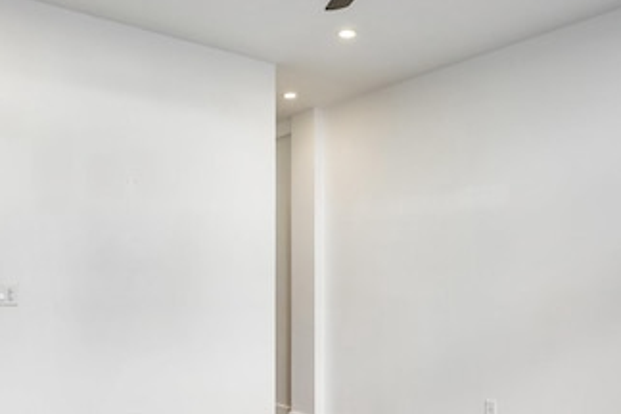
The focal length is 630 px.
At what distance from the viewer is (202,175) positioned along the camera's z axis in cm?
406

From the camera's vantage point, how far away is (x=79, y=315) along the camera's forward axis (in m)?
3.42

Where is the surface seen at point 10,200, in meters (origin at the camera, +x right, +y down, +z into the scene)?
(-1.60, -0.03, 3.26)

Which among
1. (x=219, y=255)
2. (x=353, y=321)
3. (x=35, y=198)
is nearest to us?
(x=35, y=198)

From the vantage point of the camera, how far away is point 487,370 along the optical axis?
13.7 feet

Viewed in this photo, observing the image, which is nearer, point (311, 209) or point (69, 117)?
point (69, 117)

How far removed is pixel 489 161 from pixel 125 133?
2376 millimetres

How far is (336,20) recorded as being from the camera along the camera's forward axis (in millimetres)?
3855

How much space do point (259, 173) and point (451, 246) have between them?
144 cm

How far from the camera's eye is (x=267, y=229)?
14.3 ft

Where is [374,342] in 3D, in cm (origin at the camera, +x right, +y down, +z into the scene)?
(50, 108, 491)

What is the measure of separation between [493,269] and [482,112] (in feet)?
3.51

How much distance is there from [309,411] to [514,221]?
2.37 m

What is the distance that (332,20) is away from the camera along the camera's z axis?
3851 millimetres

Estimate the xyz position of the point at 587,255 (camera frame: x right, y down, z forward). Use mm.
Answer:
(1605, 300, 3779)

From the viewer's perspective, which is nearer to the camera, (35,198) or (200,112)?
(35,198)

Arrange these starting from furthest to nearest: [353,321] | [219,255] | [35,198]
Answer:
1. [353,321]
2. [219,255]
3. [35,198]

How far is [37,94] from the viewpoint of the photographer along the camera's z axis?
3.44 meters

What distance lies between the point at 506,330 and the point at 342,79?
85.9 inches

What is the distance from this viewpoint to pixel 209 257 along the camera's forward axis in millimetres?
4034

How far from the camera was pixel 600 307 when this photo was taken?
3682 mm

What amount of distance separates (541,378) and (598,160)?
134cm
